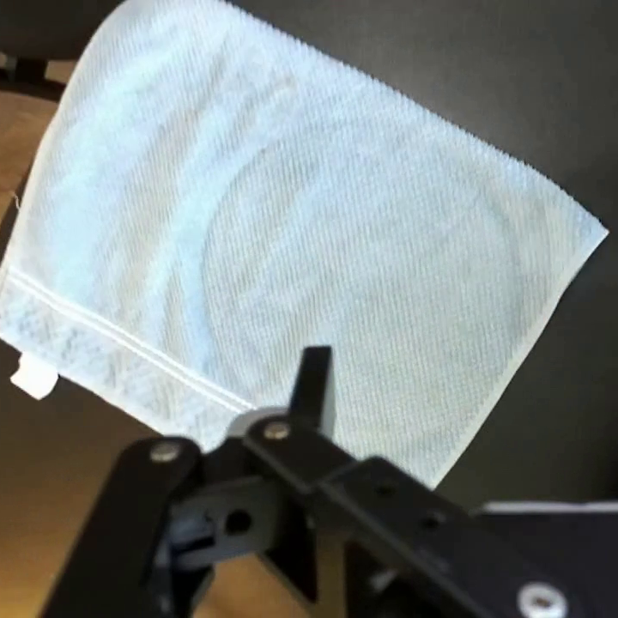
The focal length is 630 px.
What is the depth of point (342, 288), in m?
0.488
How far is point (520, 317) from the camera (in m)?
0.464
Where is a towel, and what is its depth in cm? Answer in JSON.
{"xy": [269, 215], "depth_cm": 49.1}
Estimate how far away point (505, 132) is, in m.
0.448
